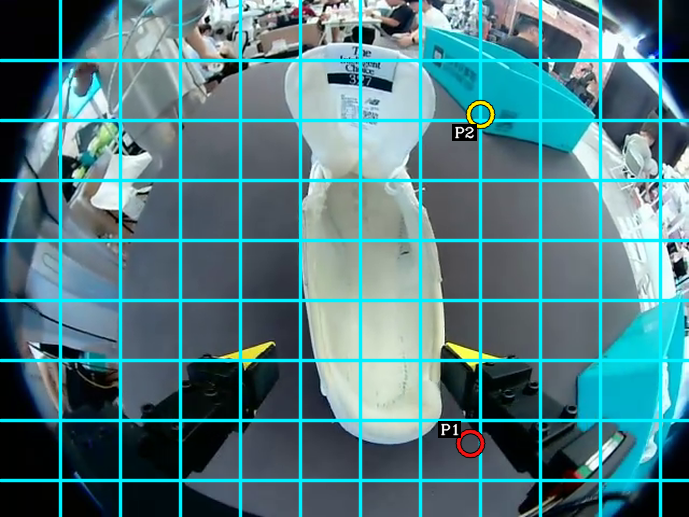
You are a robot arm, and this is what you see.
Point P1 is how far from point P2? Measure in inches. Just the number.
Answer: 18.8
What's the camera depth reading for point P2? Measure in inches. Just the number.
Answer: 11.7
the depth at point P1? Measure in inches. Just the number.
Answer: 5.9
